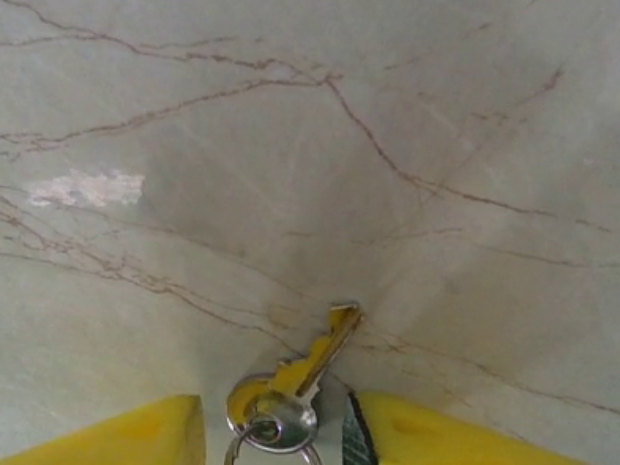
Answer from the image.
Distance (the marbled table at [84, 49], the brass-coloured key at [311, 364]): 5.2 cm
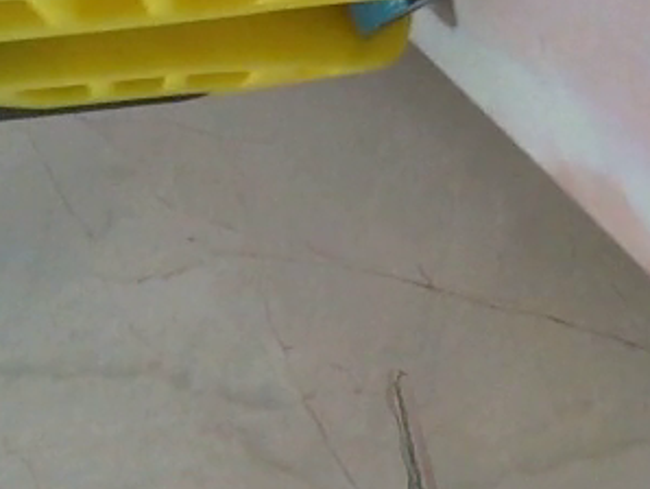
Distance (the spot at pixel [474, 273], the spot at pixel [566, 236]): 2.2 cm
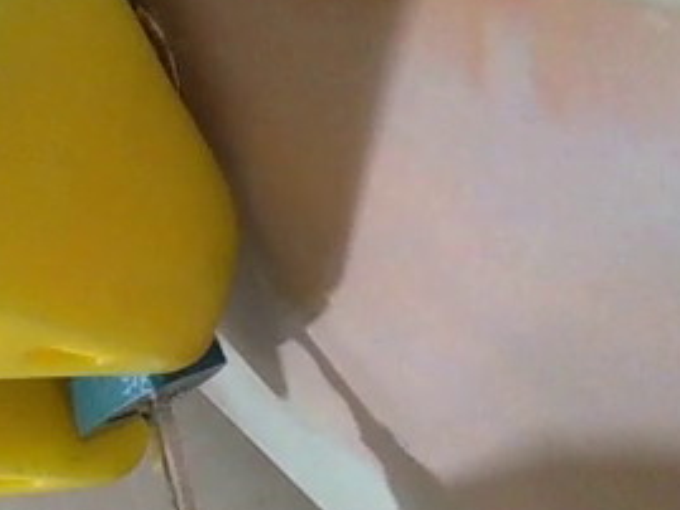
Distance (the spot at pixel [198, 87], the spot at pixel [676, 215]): 5.3 cm
